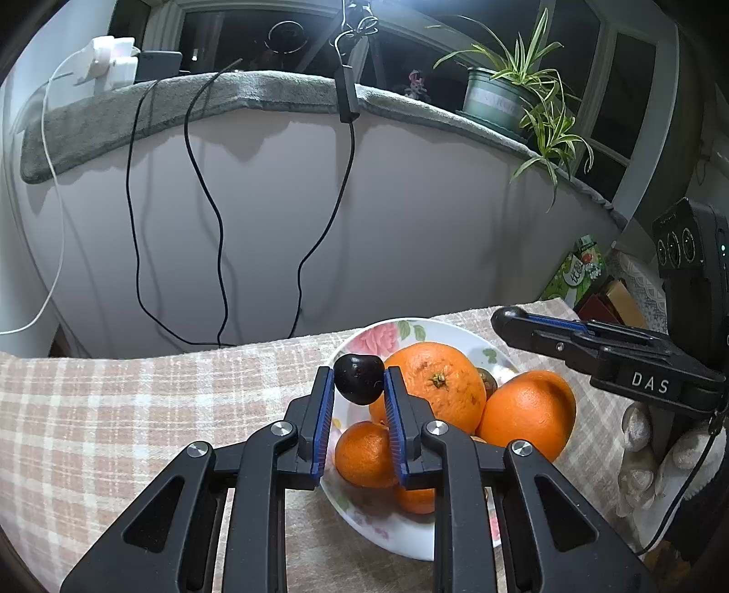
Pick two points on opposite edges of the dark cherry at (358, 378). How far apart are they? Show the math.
True size ≈ 2.3 cm
Edges: (357, 405), (359, 354)
Size in pixels = sqrt((359 - 357)^2 + (405 - 354)^2) = 51 px
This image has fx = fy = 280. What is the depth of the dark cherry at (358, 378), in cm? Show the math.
Depth = focal length * true size / size in pixels = 280 * 2.3 / 51 = 12.6 cm
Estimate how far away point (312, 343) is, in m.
0.225
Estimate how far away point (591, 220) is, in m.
0.585
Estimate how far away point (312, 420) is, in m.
0.085
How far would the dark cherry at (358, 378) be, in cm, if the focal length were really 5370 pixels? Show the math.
Depth = focal length * true size / size in pixels = 5370 * 2.3 / 51 = 242.2 cm
